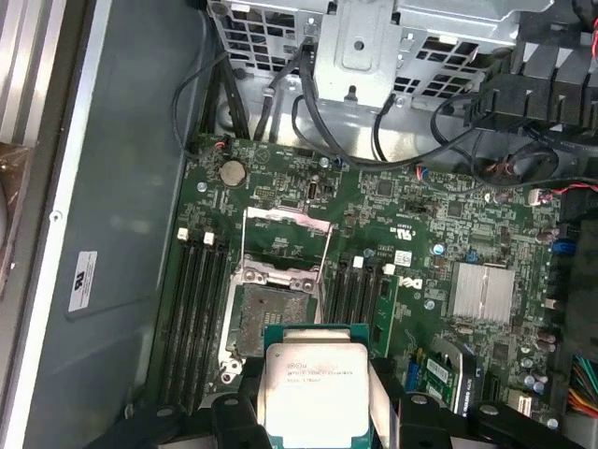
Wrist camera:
Hey, which is nearer the camera, the cpu cover at (285, 218) or pixel (87, 255)? Tell me briefly.
=> It looks like pixel (87, 255) is nearer.
Along the viewing direction, how far away is pixel (243, 383)? No need to be exact. Tell me briefly.
=> I'd say 0.13 m.
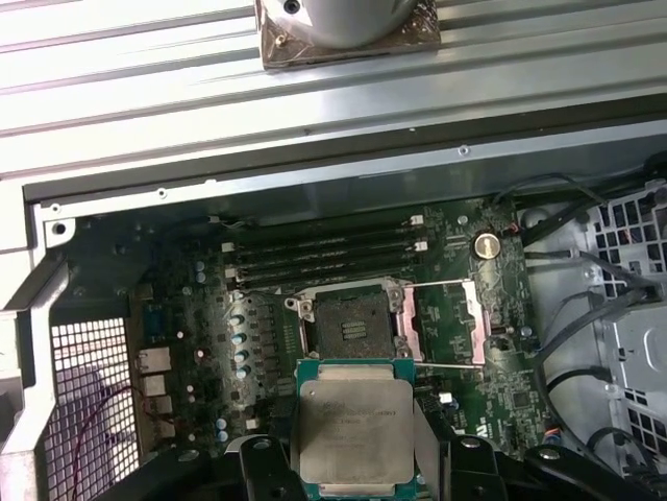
Hey, which is nearer the camera, pixel (340, 174) or the cpu cover at (443, 323)? Tell me briefly.
=> It looks like pixel (340, 174) is nearer.
Along the viewing direction, how far away is pixel (520, 344)? No need to be exact. Tell me briefly.
=> I'd say 0.32 m.
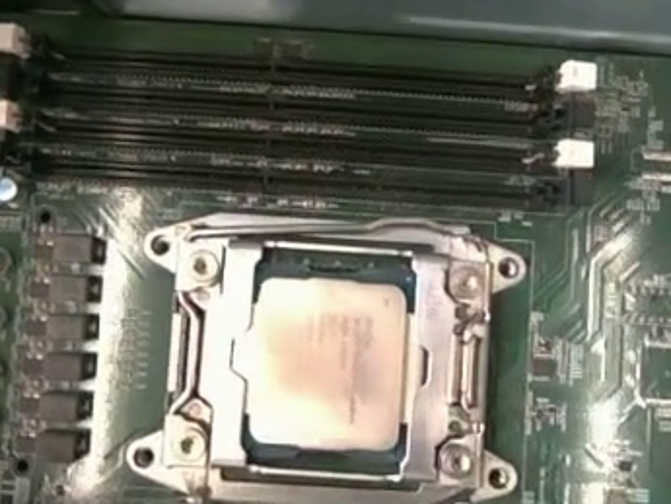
Along the viewing direction, how far away is the chip at (319, 366)? No need to be exact. Tell me briefly.
=> I'd say 0.20 m.
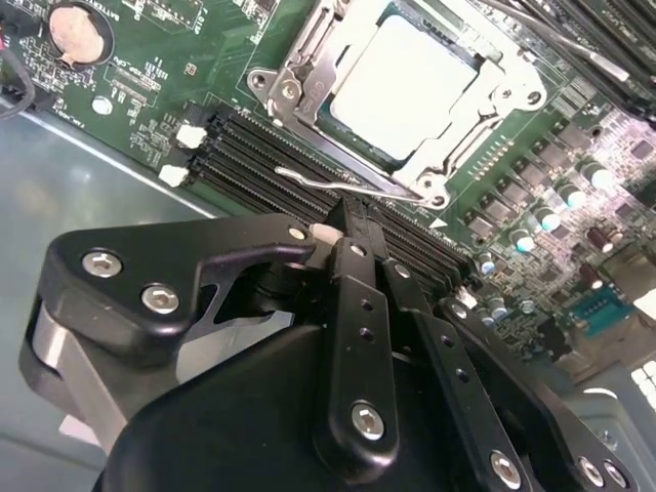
Along the viewing direction, how far away is the chip socket at (406, 86)? No need to be exact. Tell me briefly.
=> I'd say 0.15 m.
